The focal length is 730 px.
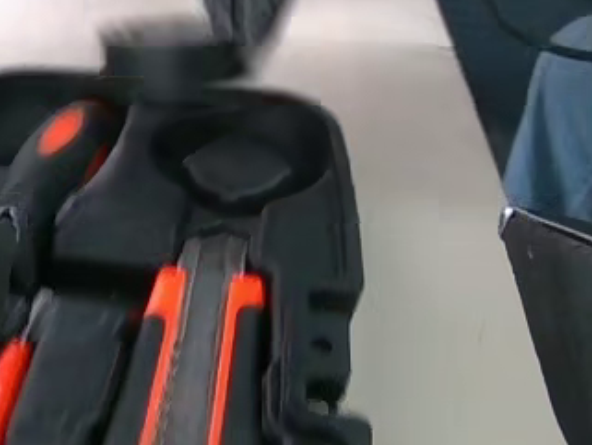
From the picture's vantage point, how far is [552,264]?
0.096 meters

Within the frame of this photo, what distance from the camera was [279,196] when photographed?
231 mm

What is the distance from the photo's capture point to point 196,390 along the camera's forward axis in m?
0.160

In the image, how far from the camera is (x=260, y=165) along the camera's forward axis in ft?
0.801

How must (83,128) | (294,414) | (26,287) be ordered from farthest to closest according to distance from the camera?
(83,128) > (26,287) > (294,414)

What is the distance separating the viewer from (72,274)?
0.199m

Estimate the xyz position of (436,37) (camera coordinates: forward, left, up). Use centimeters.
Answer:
(38.7, -7.2, 9.6)

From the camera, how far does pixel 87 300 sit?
0.178m

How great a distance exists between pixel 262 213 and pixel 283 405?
7.4 cm

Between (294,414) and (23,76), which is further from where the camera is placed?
(23,76)

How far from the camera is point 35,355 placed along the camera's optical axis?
0.531ft

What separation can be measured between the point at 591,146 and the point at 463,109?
0.600 meters

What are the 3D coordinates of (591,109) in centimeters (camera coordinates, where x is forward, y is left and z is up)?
(85.5, -32.8, 12.7)

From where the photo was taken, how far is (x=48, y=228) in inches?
7.97

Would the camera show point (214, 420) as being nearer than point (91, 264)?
Yes

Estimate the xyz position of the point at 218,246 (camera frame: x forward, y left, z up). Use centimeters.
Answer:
(20.5, 2.2, -0.7)

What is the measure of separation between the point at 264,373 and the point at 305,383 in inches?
0.43

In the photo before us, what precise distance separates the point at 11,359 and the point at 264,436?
2.40 inches

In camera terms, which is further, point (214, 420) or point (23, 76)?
point (23, 76)

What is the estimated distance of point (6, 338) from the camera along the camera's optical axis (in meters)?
0.167

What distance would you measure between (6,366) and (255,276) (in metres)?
0.067

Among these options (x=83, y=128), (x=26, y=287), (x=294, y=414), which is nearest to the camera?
(x=294, y=414)

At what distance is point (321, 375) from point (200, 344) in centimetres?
3.0
